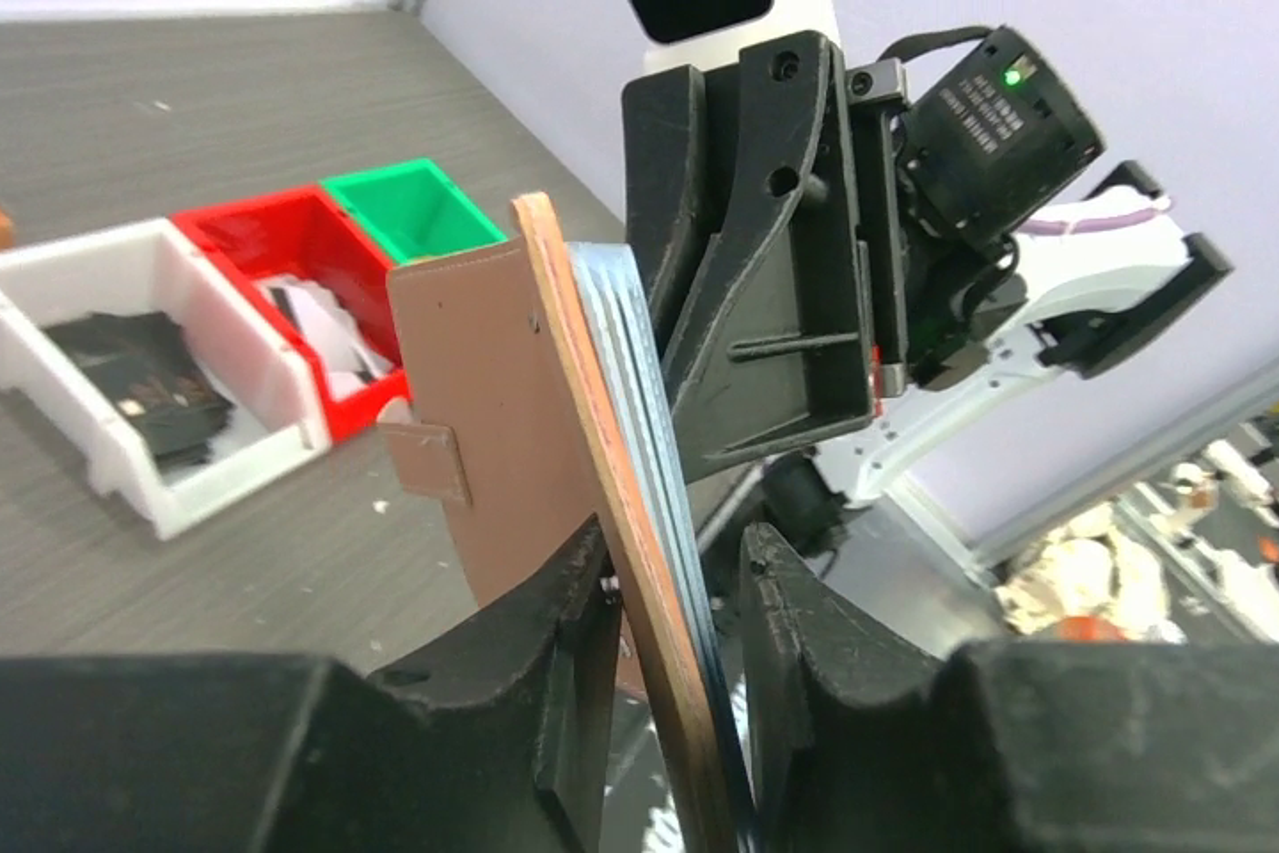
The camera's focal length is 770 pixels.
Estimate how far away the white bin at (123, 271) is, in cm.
45.5
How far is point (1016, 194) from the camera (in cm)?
25.1
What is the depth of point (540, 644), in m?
0.08
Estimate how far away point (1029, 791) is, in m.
0.03
